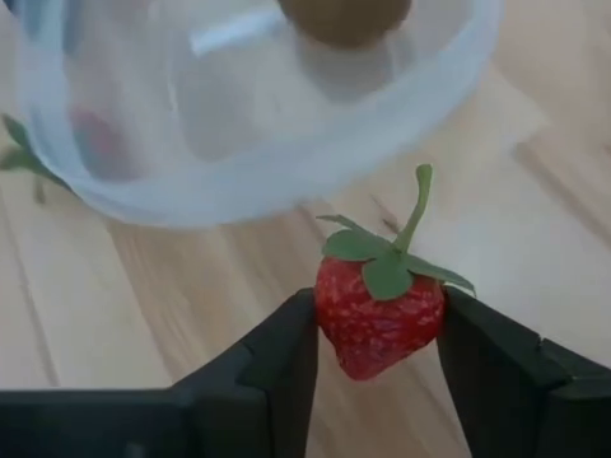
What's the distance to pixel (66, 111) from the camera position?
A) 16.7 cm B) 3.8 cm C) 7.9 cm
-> A
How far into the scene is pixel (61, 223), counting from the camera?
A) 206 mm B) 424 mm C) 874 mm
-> A
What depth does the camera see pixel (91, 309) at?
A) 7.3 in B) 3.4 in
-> A
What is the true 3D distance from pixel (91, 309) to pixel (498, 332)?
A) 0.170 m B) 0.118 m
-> A
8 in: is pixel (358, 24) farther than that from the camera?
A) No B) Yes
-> A
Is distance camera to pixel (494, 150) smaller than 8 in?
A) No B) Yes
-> B
